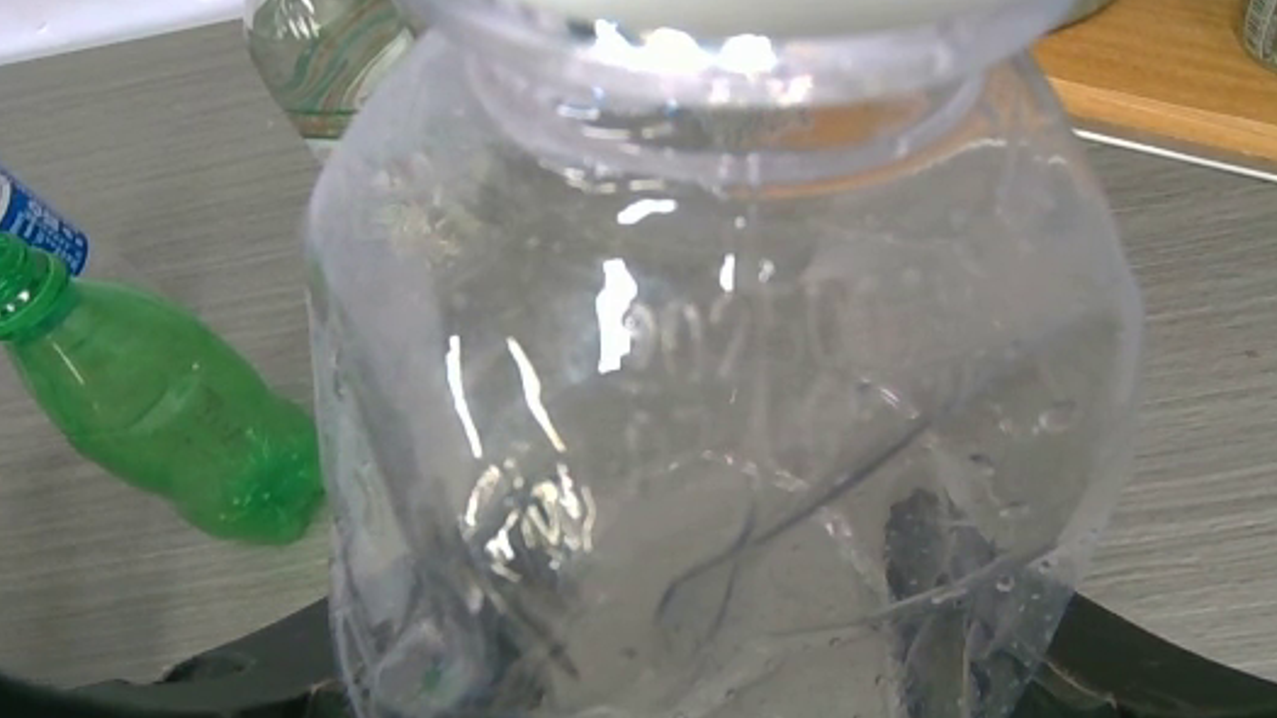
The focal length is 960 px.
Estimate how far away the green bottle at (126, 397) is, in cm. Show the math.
Actual span ≈ 5.7 cm
Opposite edges: (88, 458), (181, 310)
Span in pixels = √((181 - 88)² + (458 - 310)²) = 175 px
Depth = focal length · actual span / span in pixels = 960 · 5.7 / 175 = 31.3 cm
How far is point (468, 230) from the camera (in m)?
0.45
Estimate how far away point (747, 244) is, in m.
0.45
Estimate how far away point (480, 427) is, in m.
0.39
